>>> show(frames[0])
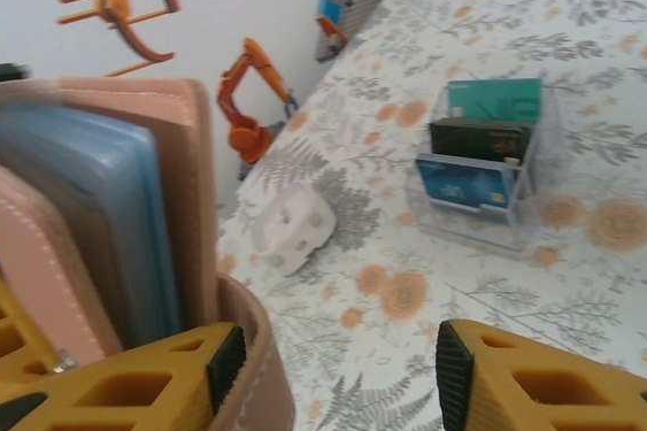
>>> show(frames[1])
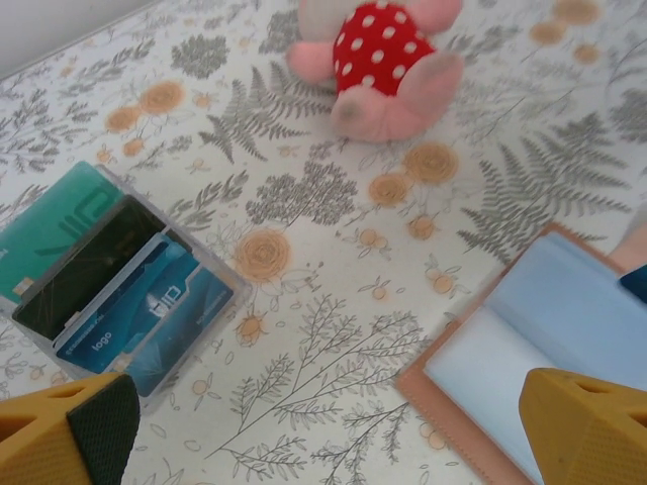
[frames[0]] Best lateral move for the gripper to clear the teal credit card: left.
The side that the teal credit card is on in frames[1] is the left.
